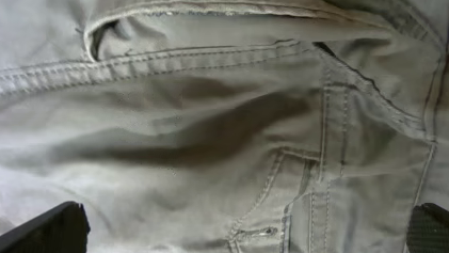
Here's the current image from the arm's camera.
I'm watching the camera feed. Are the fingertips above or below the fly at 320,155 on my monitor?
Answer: below
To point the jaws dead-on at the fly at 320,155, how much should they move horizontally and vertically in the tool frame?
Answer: 38 millimetres to the right, then 34 millimetres down
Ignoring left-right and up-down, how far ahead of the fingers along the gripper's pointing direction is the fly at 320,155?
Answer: 81 millimetres
